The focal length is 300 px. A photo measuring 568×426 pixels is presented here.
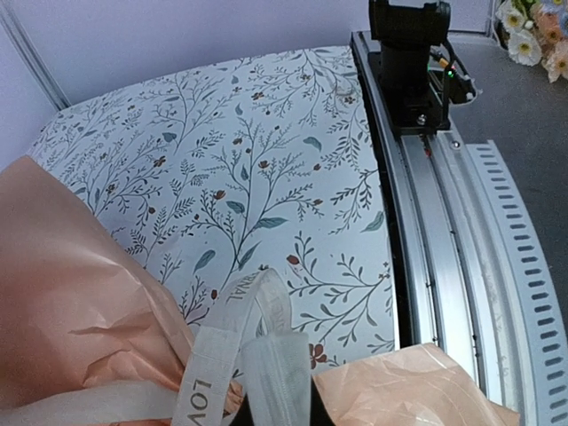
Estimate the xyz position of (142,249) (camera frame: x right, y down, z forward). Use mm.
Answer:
(-138, 41, 278)

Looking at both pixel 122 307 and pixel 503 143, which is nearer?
pixel 122 307

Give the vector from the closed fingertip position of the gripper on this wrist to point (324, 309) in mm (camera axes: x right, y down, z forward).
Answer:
(31, 22, 119)

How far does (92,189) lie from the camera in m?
0.36

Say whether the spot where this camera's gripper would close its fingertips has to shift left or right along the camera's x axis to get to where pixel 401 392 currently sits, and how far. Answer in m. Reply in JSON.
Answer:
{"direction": "right", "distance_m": 0.061}

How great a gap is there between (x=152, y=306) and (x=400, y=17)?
12.66 inches

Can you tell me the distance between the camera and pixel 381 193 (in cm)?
26.6

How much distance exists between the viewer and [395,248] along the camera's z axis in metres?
0.23

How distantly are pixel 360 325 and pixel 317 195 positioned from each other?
4.92 inches

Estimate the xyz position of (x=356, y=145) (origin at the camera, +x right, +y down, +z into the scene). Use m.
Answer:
(0.079, -0.066, 0.307)

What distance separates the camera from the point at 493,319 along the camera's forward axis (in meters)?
0.17

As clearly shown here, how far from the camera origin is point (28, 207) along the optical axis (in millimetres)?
123

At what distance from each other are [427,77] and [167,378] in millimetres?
398

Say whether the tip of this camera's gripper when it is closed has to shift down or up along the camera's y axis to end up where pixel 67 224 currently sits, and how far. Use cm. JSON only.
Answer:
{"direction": "up", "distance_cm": 4.3}

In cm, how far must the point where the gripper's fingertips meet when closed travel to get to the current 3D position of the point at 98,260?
10.5

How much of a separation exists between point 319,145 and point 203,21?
384 millimetres

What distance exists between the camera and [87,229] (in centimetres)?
14.3

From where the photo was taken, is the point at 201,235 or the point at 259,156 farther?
the point at 259,156

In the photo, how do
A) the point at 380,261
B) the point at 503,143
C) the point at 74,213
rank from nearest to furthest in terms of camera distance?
1. the point at 74,213
2. the point at 380,261
3. the point at 503,143

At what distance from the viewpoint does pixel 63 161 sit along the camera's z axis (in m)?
0.43

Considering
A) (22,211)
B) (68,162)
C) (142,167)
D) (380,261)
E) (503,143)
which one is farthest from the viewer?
(68,162)

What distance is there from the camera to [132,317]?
0.462ft

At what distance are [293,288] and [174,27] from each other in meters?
0.54

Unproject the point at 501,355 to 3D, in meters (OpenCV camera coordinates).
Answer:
(0.156, 0.104, 0.158)

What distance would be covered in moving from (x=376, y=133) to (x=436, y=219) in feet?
0.43

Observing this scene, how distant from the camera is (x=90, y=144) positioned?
43.8 cm

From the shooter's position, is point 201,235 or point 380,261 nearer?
point 380,261
